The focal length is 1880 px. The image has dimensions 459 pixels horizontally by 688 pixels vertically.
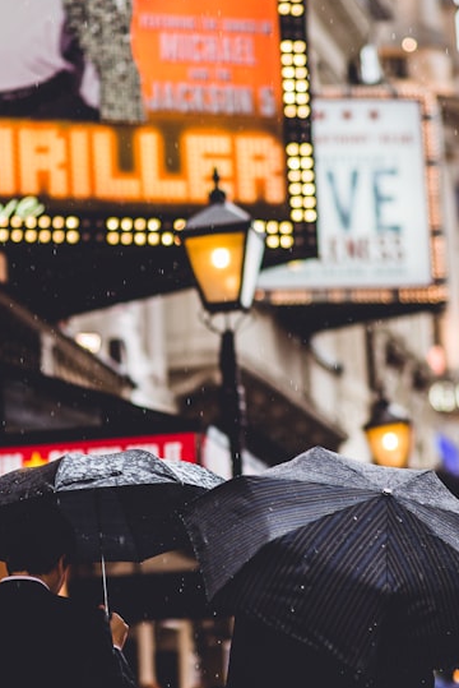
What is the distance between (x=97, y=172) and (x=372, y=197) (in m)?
11.2

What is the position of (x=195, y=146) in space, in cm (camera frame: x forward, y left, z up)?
(1595, 28, 167)

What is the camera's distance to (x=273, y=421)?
101 ft

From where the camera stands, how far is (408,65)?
201 ft

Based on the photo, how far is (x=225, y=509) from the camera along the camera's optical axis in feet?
20.9

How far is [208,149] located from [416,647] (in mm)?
10307

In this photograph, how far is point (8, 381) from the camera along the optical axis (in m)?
12.6

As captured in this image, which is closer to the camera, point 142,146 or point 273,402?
point 142,146

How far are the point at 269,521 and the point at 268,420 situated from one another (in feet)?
80.6

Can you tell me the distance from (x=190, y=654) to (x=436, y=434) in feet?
82.5

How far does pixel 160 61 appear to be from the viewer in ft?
52.5

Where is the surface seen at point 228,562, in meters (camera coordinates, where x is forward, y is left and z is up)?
(6.15, 0.00, -0.71)

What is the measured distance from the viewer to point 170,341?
27.8 meters

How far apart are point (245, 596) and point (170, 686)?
23.3 metres

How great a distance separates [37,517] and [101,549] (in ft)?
4.50

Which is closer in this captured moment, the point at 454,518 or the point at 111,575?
the point at 454,518

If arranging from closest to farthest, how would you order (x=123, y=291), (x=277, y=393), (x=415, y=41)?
1. (x=123, y=291)
2. (x=277, y=393)
3. (x=415, y=41)

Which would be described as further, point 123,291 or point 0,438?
point 123,291

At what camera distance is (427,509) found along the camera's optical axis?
6376mm

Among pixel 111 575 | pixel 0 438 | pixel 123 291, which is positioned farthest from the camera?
pixel 123 291

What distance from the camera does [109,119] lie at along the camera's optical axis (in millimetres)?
15615

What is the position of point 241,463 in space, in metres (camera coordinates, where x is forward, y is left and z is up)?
(10.69, -0.07, -0.68)

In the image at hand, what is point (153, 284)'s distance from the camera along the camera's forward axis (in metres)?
17.2
